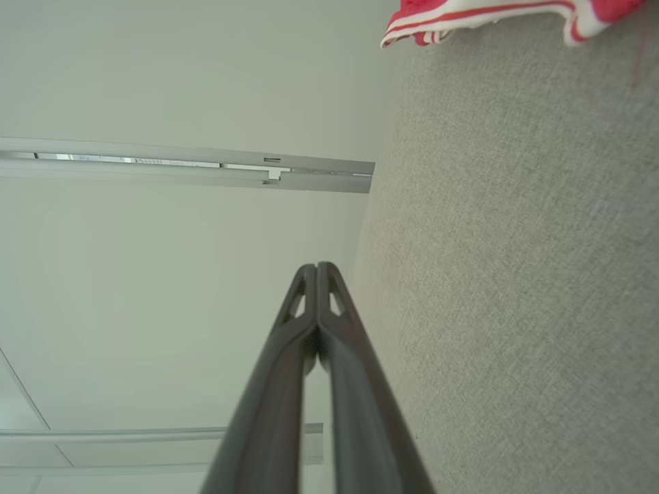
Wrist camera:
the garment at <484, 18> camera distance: 162 millimetres.
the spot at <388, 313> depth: 321 millimetres.
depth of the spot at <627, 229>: 125 millimetres.
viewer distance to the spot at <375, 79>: 657 millimetres.
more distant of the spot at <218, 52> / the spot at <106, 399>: The spot at <106, 399>.
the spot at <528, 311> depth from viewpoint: 165 millimetres.
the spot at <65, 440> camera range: 1094 millimetres.
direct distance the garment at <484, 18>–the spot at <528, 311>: 141 millimetres.
